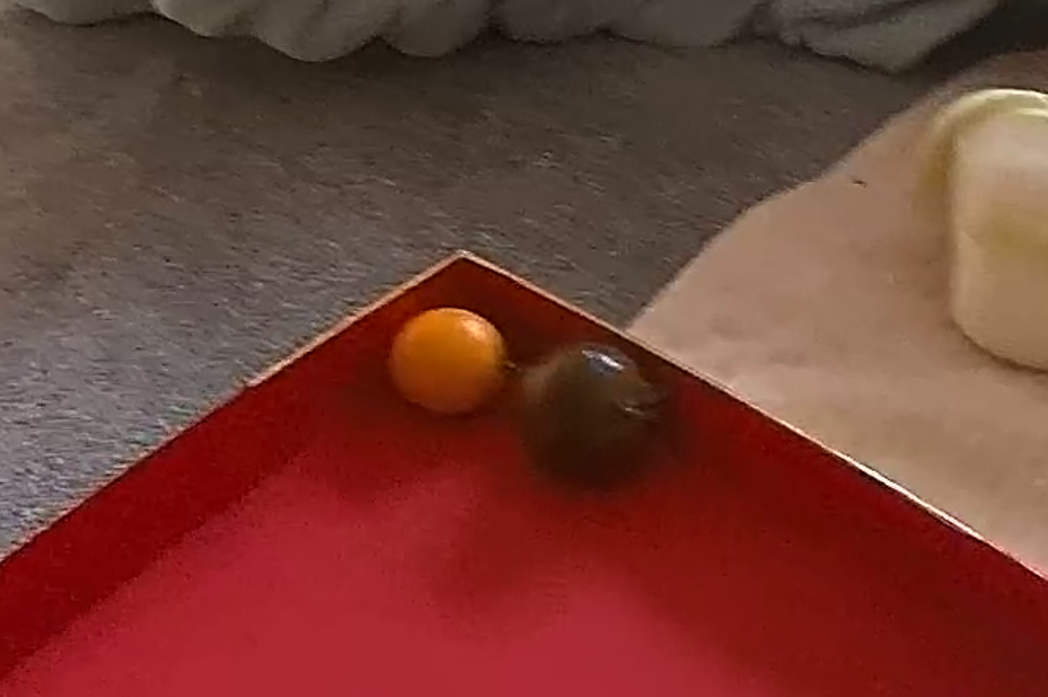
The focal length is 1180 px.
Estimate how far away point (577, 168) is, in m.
0.477
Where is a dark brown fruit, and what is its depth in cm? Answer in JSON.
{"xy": [593, 415], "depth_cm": 32.6}
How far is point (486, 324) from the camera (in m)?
0.361
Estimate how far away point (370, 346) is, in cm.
36.6
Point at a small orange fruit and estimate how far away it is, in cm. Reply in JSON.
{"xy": [451, 360], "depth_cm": 35.5}
